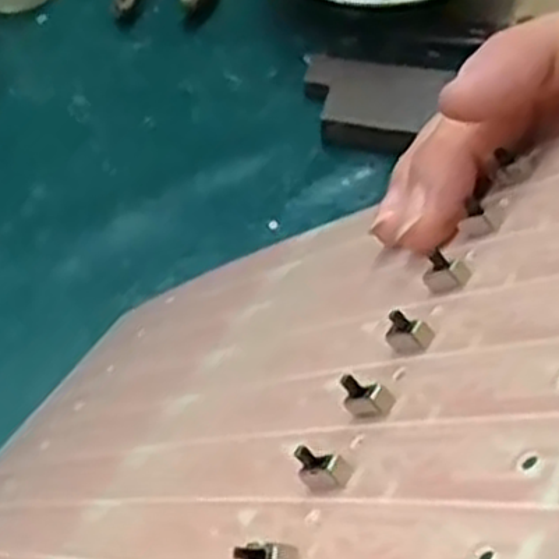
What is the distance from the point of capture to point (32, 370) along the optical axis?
1.349 feet

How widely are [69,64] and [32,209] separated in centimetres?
10.3

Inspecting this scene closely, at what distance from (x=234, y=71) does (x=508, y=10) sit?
14.4 centimetres

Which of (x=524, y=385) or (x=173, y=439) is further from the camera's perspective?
(x=173, y=439)

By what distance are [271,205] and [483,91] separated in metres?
0.256

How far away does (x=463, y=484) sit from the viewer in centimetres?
16.7

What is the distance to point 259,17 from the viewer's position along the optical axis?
545 millimetres

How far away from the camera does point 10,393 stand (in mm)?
405

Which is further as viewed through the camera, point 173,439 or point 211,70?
point 211,70

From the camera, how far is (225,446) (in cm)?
23.5

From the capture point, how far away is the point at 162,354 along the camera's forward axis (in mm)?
324

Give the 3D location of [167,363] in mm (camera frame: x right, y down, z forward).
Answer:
(-33, 25, 312)

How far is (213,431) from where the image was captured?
245mm

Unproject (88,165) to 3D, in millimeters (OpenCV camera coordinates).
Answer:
(-89, -53, 484)

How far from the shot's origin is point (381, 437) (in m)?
0.192

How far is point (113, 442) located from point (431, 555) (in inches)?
5.78

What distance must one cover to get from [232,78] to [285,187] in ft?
0.254

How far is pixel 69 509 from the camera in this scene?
0.272 m

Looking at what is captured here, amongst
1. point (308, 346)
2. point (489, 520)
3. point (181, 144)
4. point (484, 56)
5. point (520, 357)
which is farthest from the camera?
point (181, 144)

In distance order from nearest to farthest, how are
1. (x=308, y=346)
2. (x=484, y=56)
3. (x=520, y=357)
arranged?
(x=520, y=357), (x=484, y=56), (x=308, y=346)

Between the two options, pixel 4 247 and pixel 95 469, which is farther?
pixel 4 247

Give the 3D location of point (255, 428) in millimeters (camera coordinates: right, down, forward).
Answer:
(-5, 33, 231)

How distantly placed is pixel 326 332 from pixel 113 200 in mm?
245
